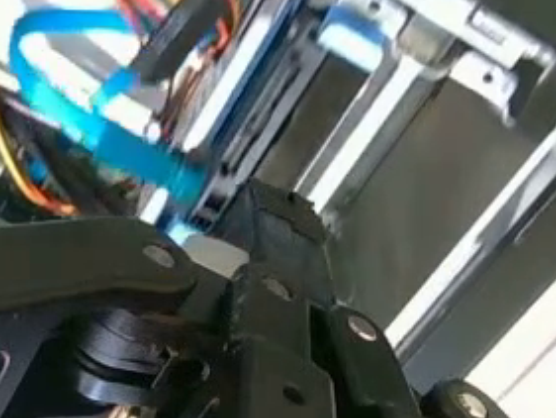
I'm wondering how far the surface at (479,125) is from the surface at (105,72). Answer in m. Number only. 0.175
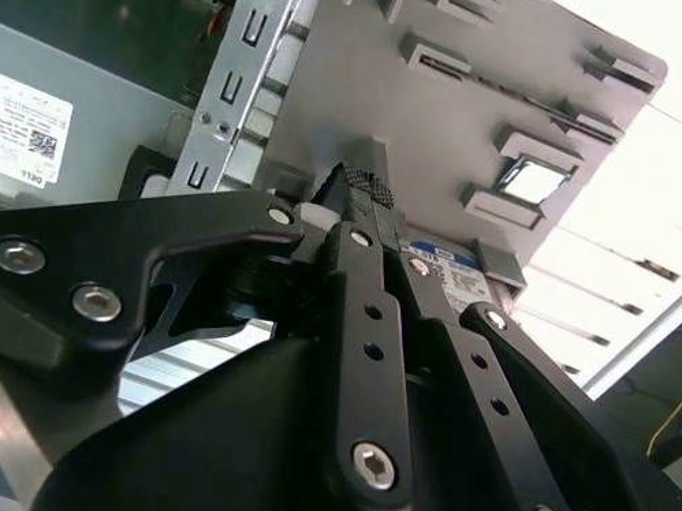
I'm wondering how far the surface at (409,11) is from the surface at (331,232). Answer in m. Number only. 0.241
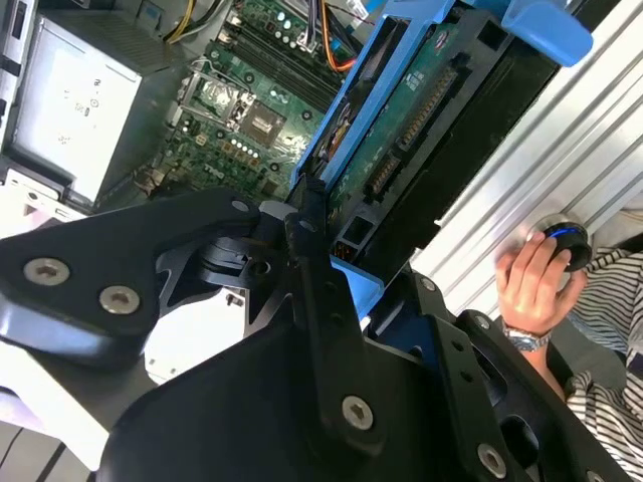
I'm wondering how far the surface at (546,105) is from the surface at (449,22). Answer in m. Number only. 0.424
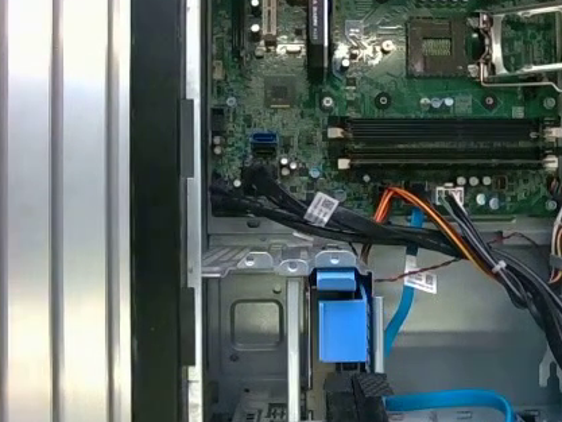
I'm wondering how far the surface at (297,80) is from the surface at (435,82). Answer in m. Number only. 0.097
